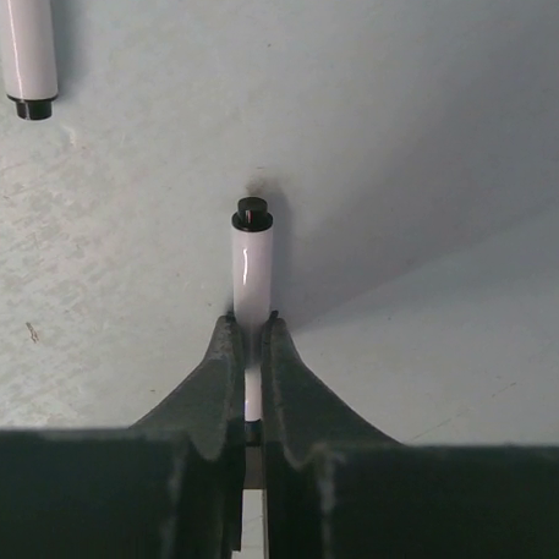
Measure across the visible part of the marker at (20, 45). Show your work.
Real size ≈ 1.0 cm
Edges: (0, 47), (53, 42)
Size in pixels = √((53 - 0)² + (47 - 42)²) = 53 px
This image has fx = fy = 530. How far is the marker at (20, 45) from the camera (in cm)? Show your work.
Distance from the camera = focal length · real size / size in pixels = 530 · 1.0 / 53 = 10.0 cm
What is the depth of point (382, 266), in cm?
14.1
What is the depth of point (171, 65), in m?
0.109
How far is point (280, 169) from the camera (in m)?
0.124
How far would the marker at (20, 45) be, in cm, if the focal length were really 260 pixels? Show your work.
Distance from the camera = focal length · real size / size in pixels = 260 · 1.0 / 53 = 4.9 cm
